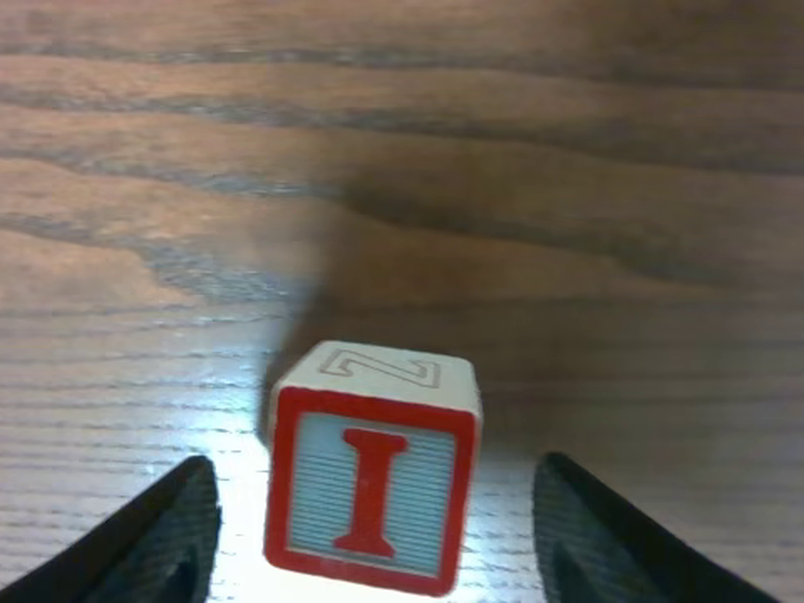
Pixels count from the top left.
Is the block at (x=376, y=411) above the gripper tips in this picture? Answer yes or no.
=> yes
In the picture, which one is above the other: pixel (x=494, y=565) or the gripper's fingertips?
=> the gripper's fingertips
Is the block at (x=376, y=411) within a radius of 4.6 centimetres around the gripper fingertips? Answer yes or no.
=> yes
